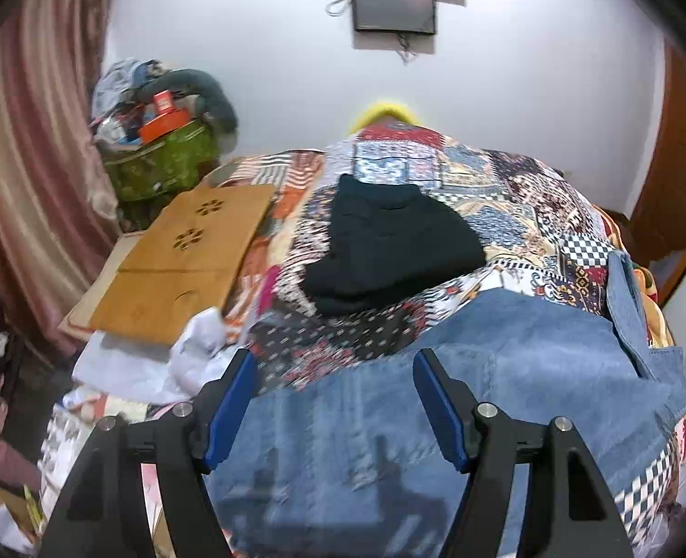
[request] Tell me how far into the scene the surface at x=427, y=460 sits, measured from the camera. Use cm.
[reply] Looks like 17.2 cm.
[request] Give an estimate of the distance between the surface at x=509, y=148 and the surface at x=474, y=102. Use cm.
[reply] That's roughly 36.9 cm.
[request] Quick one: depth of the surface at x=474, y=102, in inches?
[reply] It's about 47.4 in away.
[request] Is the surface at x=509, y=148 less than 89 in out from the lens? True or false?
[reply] True.
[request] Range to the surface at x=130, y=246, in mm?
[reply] 830 mm from the camera.
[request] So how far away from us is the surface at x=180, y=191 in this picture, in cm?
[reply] I'd say 121.3 cm.
